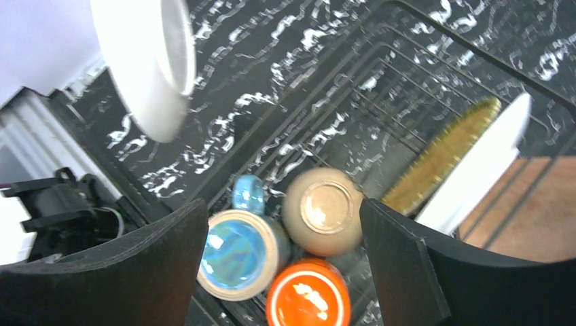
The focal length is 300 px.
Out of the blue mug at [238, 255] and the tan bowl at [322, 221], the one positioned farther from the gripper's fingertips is the tan bowl.
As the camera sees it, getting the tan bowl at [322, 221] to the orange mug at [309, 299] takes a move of 17 mm left, 66 mm down and 43 mm back.
